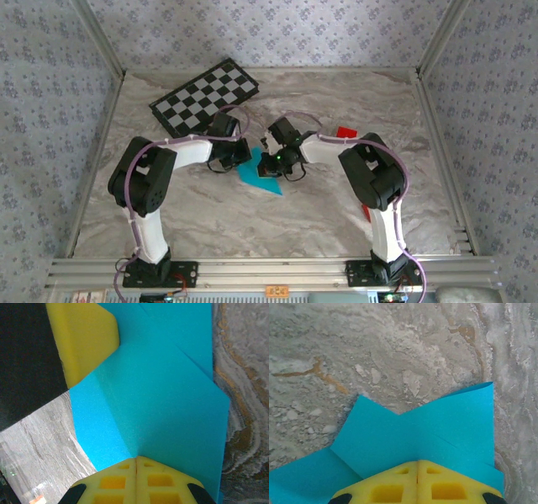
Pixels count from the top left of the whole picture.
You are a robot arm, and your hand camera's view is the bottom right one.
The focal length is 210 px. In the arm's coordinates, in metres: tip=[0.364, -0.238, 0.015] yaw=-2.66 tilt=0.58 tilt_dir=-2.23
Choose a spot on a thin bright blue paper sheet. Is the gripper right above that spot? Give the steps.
Thin bright blue paper sheet: at (415, 431)
Spot straight below the gripper: (414, 471)
Error right in the picture ≈ -0.001 m
Error up in the picture ≈ 0.021 m
Picture right, in the arm's axes = (cos(yaw), sin(yaw)) = (cos(-2.66), sin(-2.66)) = (-0.886, -0.463)
Picture up, in the arm's axes = (-sin(yaw), cos(yaw)) = (0.463, -0.886)
Move = error right * picture right + error up * picture up = -0.001 * (-0.886, -0.463) + 0.021 * (0.463, -0.886) = (0.011, -0.018) m
Target = tip + move = (0.364, -0.238) + (0.011, -0.018) = (0.375, -0.256) m
Distance to move = sqrt(0.011^2 + (-0.018)^2) = 0.021 m
Lined up (within 0.02 m)? 0.021 >= 0.02, so no
